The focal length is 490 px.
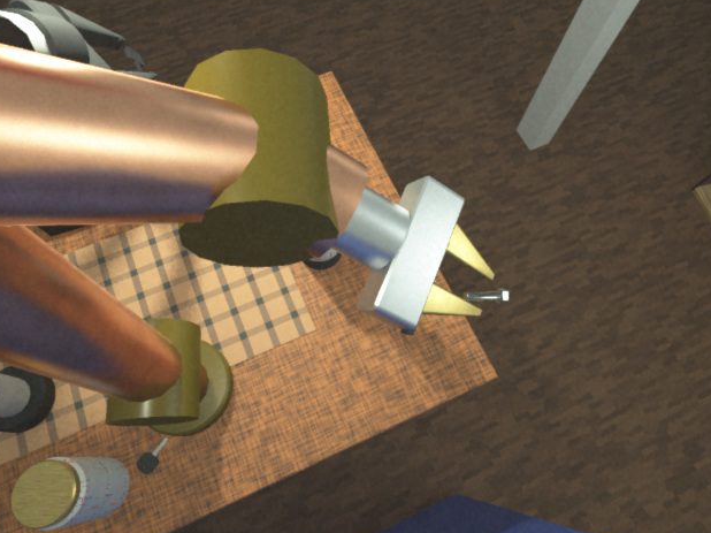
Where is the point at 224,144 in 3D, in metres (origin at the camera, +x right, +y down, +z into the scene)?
(-0.077, -0.072, 0.290)

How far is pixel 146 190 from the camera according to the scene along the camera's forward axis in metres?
0.260

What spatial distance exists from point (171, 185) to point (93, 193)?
0.041 metres

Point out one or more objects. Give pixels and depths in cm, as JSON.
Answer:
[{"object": "jar", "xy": [68, 492], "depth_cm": 57.4}, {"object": "key", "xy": [150, 459], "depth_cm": 72.6}]

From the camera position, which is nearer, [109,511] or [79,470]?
[79,470]

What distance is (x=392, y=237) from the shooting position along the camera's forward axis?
0.378m

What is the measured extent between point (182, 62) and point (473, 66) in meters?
1.295

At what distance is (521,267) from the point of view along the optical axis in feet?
6.080

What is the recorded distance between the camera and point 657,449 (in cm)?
162.6

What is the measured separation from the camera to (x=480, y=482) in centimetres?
158.1

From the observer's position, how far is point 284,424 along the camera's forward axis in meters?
0.751

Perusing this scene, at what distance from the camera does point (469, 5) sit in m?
2.337

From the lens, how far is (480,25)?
2.290m

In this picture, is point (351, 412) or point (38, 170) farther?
point (351, 412)

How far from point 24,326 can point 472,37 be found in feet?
7.734

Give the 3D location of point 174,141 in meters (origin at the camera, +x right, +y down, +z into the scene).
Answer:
(-0.097, -0.067, 0.262)

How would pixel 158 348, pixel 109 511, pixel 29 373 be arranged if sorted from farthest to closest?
pixel 29 373
pixel 109 511
pixel 158 348

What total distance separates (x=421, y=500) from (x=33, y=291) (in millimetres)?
1506
